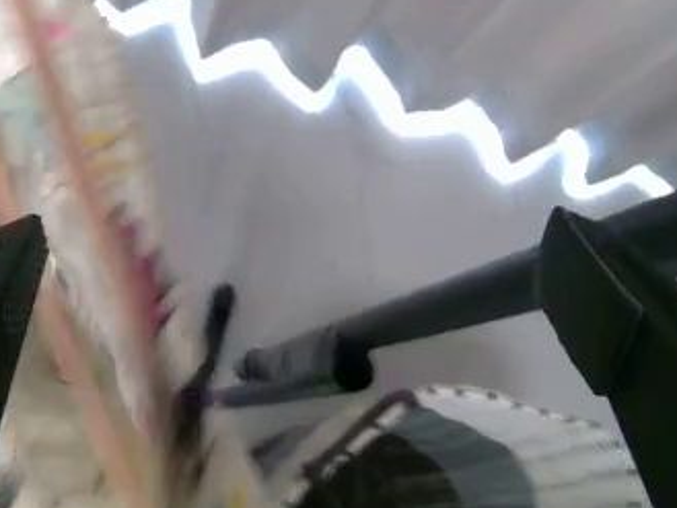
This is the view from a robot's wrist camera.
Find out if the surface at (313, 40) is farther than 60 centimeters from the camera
yep
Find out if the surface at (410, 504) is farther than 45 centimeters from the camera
yep
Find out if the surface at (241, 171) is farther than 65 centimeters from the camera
yep
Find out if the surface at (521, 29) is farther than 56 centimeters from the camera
yep
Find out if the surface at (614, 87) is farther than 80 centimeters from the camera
yep
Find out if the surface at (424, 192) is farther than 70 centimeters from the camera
yep
